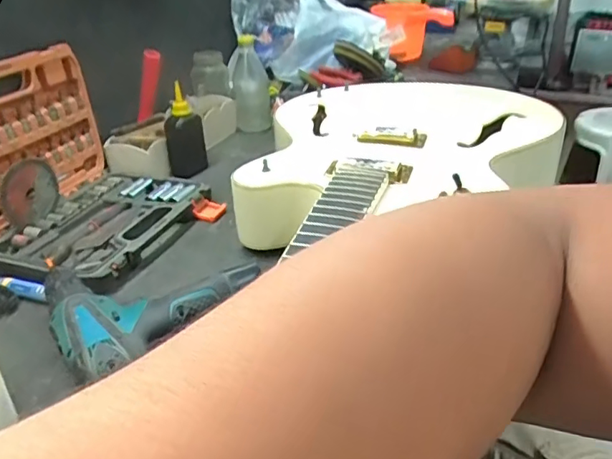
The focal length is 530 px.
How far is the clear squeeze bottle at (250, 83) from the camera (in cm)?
105.9
